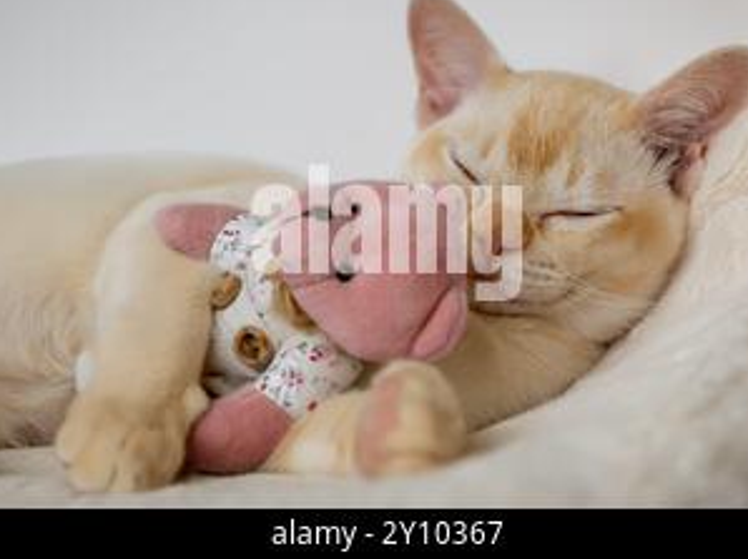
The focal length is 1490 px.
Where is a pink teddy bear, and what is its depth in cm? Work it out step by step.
Pixel: (304, 317)
Opposite edges: (187, 447), (448, 221)
Size in pixels = √((448 − 187)² + (447 − 221)²) = 345 px
True size ≈ 13.5 cm
Depth = focal length × true size ÷ size in pixels = 1490 × 13.5 ÷ 345 = 58.3 cm
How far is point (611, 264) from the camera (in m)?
0.64
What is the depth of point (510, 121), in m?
0.66
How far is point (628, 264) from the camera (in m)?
0.64
